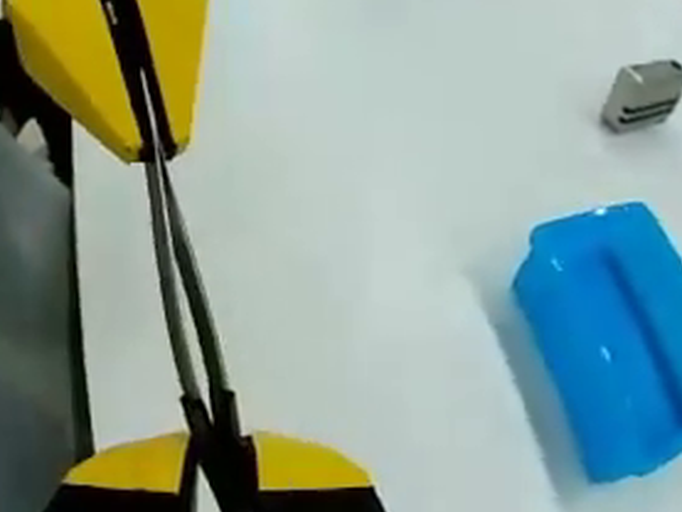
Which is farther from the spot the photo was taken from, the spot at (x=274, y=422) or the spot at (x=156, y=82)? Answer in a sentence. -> I'd go with the spot at (x=274, y=422).
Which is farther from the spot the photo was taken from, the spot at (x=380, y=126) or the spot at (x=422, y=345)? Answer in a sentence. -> I'd go with the spot at (x=380, y=126).
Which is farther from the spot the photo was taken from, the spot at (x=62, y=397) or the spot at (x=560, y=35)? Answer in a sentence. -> I'd go with the spot at (x=560, y=35).
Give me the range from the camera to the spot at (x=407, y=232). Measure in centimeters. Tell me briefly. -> About 36.0 cm.
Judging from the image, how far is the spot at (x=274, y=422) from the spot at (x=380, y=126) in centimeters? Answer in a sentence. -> I'd say 25.3 cm.
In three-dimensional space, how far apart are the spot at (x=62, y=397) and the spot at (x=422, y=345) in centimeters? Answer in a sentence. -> I get 22.0 cm.
